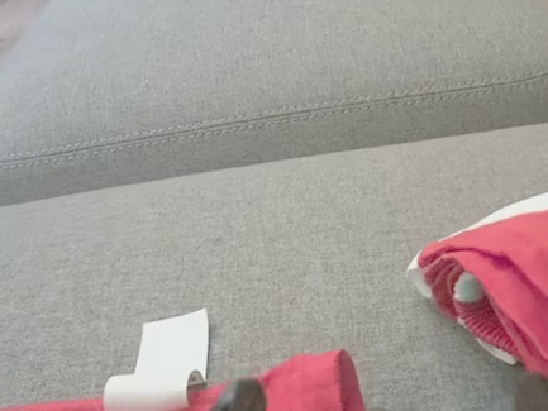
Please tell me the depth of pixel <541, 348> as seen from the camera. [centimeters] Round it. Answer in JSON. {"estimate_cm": 13}
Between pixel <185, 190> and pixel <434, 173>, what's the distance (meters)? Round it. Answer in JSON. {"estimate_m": 0.13}
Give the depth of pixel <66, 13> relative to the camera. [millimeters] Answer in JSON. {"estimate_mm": 712}
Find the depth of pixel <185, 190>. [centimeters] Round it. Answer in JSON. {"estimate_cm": 35}
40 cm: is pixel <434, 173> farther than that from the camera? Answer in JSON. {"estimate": false}
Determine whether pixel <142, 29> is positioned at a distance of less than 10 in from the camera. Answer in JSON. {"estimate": false}
